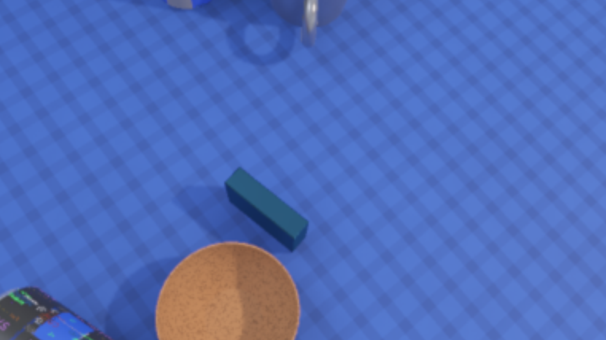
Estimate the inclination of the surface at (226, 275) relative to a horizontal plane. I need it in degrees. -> 44
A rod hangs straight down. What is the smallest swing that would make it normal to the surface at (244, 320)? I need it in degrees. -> 0
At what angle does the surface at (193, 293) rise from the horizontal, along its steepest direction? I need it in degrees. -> 47
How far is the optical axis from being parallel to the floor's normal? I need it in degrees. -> 22
